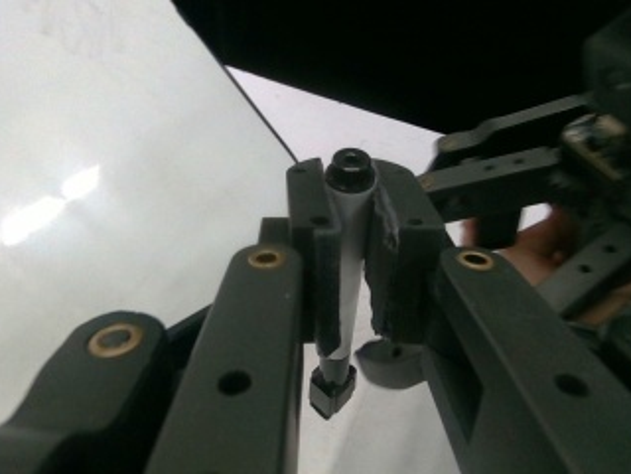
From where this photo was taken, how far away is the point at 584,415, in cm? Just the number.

4.7

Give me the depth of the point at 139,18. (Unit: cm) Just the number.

25.0

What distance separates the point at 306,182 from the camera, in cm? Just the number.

10.1

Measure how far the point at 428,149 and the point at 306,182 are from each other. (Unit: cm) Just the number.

36.8

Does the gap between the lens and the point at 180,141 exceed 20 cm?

yes

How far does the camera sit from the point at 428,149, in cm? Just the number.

44.0

